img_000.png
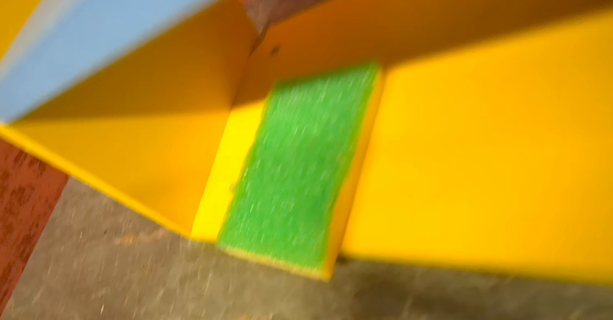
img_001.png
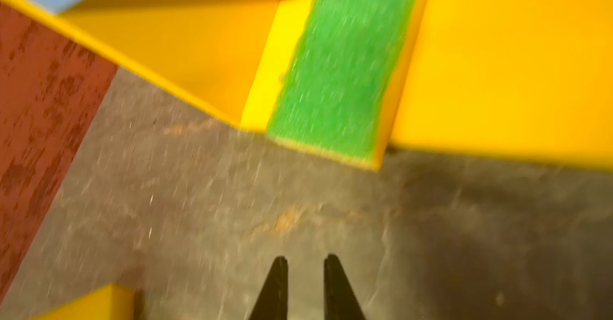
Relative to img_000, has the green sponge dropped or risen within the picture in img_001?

risen

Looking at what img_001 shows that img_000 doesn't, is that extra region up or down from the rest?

down

